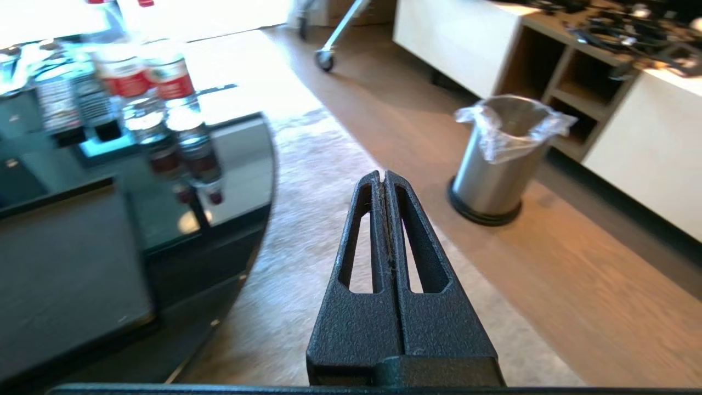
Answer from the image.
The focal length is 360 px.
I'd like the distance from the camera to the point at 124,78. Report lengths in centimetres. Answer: Approximately 53.4 centimetres.
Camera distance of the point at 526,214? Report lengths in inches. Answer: Maybe 43.0 inches.
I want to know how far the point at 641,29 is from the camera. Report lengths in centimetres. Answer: That's 94.2 centimetres.
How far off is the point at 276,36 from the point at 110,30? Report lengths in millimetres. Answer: About 1533 millimetres.
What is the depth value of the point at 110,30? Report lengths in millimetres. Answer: Maybe 497 millimetres.
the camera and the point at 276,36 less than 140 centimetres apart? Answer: no
